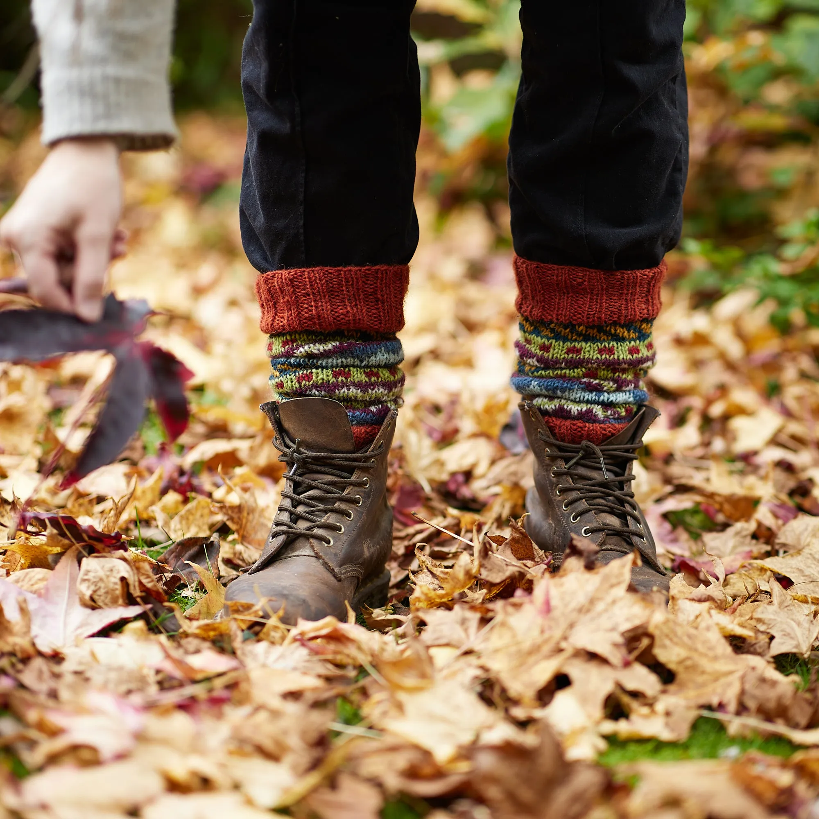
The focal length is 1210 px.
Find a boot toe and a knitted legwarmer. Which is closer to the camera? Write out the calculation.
Boot toe: pixel (290, 591), depth ≈ 97.5 cm
Knitted legwarmer: pixel (585, 345), depth ≈ 108.5 cm
Depths: 97.5 < 108.5
Closer to the camera: boot toe
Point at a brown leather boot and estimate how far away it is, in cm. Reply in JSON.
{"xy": [323, 517], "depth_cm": 105.1}
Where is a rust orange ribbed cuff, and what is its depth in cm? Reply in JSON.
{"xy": [334, 299], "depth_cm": 102.9}
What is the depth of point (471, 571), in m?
1.02
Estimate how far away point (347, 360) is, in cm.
105.8
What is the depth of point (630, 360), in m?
1.09
